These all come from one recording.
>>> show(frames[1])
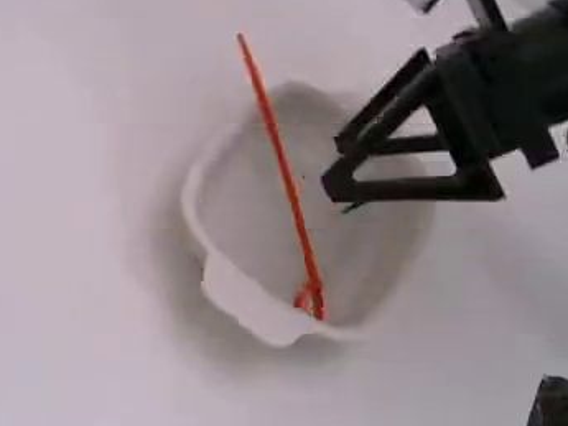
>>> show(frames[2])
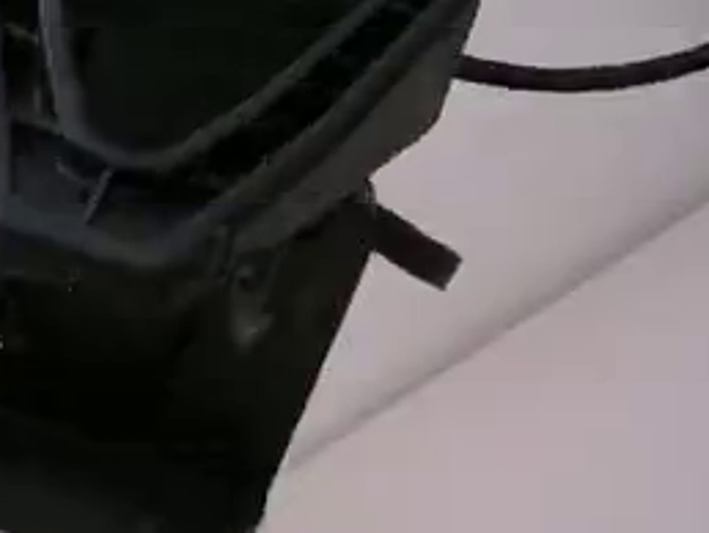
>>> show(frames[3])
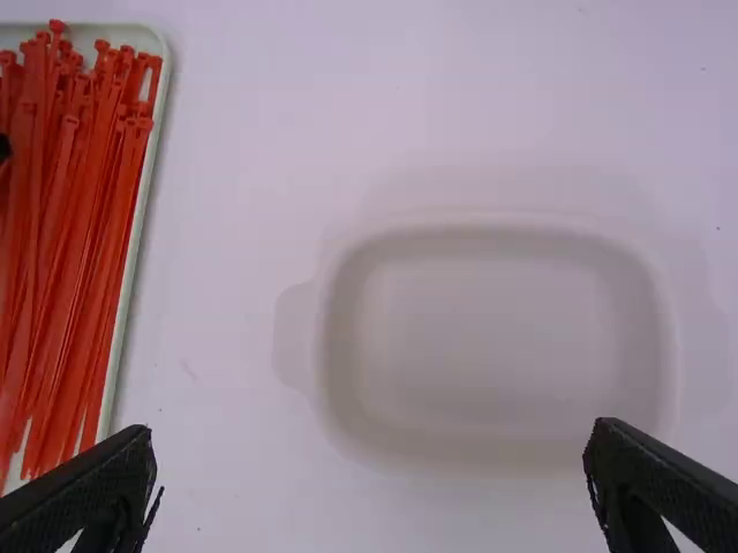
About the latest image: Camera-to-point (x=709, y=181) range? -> Its depth is about 0.281m.
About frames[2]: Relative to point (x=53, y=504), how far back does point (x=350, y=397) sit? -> Something like 0.896m.
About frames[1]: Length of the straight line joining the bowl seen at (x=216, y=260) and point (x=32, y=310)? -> Estimated: 0.097m.
